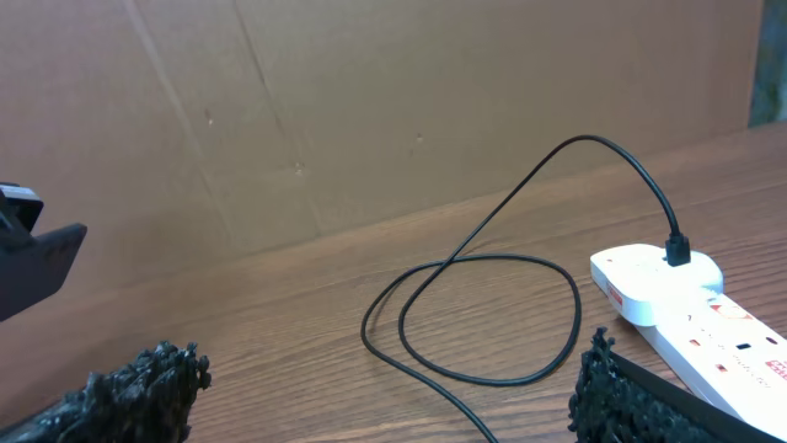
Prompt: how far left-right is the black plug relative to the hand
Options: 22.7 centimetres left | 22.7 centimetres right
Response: 22.7 centimetres right

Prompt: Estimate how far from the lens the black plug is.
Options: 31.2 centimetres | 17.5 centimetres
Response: 31.2 centimetres

